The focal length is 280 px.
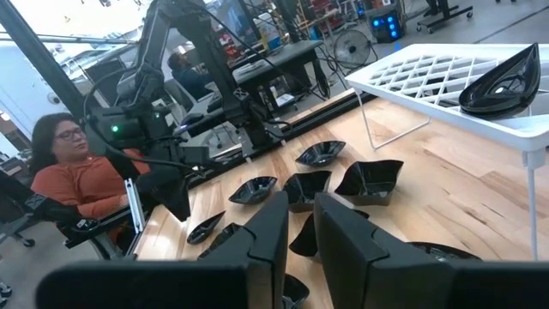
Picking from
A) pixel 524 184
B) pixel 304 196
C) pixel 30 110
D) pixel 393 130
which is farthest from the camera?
pixel 30 110

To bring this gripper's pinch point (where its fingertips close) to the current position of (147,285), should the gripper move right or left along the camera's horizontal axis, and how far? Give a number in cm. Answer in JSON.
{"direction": "left", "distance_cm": 2.7}

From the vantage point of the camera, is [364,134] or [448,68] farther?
[364,134]

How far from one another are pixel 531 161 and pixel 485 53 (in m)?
0.18

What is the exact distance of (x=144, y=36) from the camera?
48.3 cm

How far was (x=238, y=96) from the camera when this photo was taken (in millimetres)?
699

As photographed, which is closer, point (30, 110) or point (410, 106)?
point (410, 106)

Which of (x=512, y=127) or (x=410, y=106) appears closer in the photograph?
(x=512, y=127)

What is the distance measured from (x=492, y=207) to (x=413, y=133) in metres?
0.21

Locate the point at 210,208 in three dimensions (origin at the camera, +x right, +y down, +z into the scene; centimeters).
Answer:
(-12.9, 10.6, 57.3)

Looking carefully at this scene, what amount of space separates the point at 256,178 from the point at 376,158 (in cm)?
22.9

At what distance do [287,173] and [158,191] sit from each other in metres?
0.24

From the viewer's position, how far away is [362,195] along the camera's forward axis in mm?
386

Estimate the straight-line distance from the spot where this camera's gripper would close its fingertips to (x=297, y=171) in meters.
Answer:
0.45

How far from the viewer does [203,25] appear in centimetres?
58.9

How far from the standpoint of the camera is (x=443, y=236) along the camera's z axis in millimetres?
318

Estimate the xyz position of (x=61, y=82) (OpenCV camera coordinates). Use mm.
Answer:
(-447, -155, 582)

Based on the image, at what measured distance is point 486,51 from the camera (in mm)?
326

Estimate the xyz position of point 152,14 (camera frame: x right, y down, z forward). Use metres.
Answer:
(-0.214, -0.251, 0.488)

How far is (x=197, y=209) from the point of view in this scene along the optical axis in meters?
0.59

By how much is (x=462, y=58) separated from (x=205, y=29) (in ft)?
1.58

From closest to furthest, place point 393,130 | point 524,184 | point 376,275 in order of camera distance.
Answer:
1. point 376,275
2. point 524,184
3. point 393,130

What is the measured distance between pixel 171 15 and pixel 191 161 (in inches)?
10.97

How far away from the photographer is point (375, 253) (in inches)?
2.40

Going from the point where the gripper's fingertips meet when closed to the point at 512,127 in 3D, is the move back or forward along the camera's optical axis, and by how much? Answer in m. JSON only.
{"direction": "forward", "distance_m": 0.088}

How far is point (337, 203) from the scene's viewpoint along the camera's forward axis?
0.09 metres

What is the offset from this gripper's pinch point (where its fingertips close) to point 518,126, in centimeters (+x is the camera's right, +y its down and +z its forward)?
(16.3, -4.0, 8.7)
